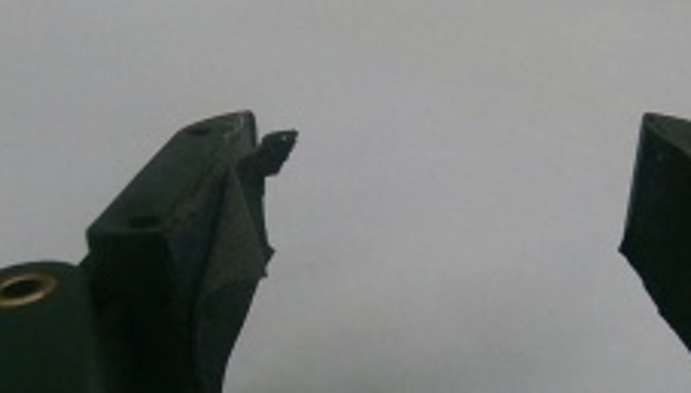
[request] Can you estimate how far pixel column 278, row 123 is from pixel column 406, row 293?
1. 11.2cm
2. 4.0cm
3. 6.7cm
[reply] 3
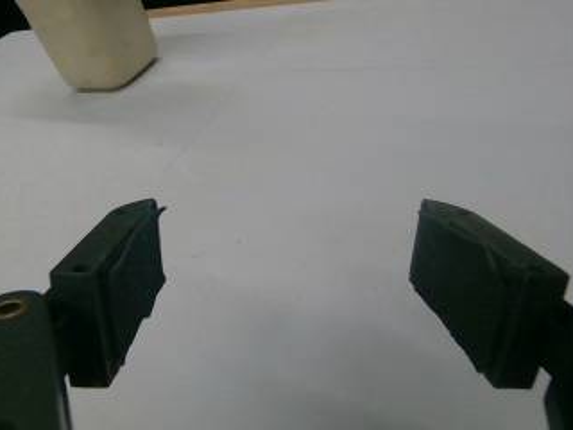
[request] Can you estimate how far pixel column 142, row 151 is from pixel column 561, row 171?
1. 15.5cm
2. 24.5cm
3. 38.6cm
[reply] 2
